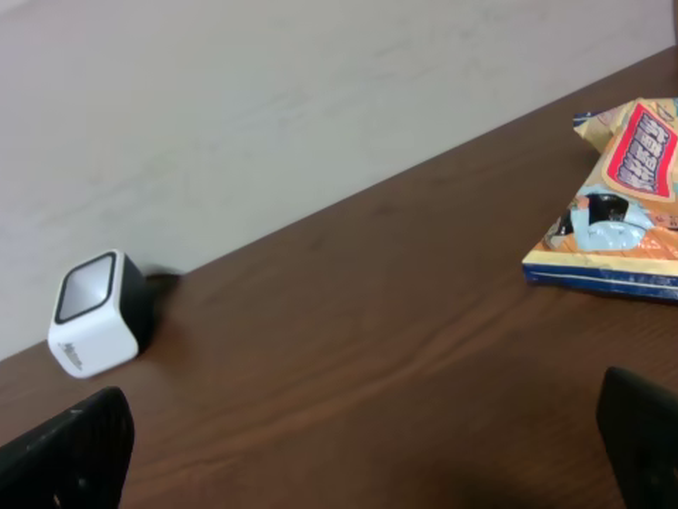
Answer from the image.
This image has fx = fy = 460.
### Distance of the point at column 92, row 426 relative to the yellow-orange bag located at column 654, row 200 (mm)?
328 mm

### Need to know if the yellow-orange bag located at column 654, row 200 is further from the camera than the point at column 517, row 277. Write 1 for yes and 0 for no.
0

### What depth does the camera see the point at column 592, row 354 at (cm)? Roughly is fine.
27 cm

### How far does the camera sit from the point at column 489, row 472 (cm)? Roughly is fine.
24 cm

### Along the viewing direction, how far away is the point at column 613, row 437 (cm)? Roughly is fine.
9 cm

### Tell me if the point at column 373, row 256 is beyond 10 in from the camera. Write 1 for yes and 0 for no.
1

